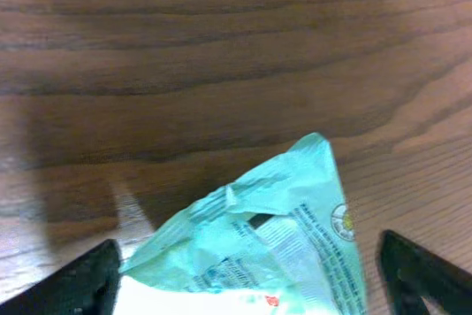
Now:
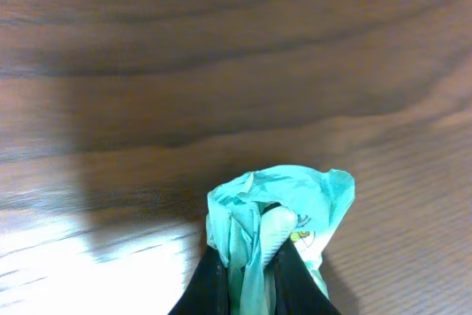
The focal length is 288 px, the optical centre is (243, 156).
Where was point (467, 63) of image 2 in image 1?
[423, 94]
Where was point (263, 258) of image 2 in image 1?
moved
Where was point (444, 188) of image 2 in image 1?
[408, 205]
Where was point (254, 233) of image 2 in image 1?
moved
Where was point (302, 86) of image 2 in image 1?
[277, 110]
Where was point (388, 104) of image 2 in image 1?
[355, 128]
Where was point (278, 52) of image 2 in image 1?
[256, 80]
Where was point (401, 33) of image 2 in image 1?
[364, 66]
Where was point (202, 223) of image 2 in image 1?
hidden
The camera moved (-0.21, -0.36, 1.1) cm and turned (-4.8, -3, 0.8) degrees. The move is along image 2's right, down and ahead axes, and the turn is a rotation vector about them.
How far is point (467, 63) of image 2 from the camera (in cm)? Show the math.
In image 1: (423, 94)
Lens distortion: small
With the camera's turn undone = (423, 94) rotated by (4.8, 3, -0.8) degrees = (448, 63)
Disparity in x = 448 − 467 = -19 px
Pixels from centre = 448 − 243 = 205 px
Depth = (focal length × move right − pixels from centre × move ahead) / disparity = (288 × (-0.21) − 205 × 1.1) / (-19) = (-60.48 − 225.5) / (-19) = -285.98 / (-19) = 15.1 cm
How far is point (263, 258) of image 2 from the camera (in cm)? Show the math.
In image 1: it moved, so can't triangulate
Depth ≈ 7.4 cm
